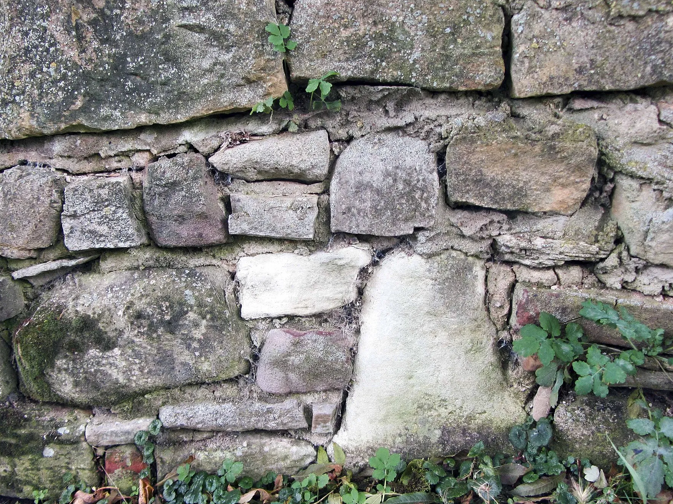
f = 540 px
Query: What's the 3D distance the small green plant seen at x=147, y=445 to the large stone block seen at x=130, y=334 (centimeters)? Just the number.
Result: 18.0
Query: Guess the length of the small green plant seen at x=147, y=445. Give it in centimeters. Just the number.
Result: 9.4
Query: In this picture, how far from the camera is the pale white stone seen at x=426, y=362 (centimeters)? Just the number.
Result: 83.3
Query: is the pale white stone seen at x=426, y=362 over 59 centimetres wide
Result: nope
Query: How far does the small green plant seen at x=147, y=445 lie from the point of view of this shot (centimeters)? Just the number.
Result: 86.1
Query: Check whether the small green plant seen at x=147, y=445 measures more than 1 centimetre from side to side.
Result: yep
Query: What's the depth of the large stone block seen at x=130, y=334 in this frame (centimeters)? Just the number.
Result: 84.1
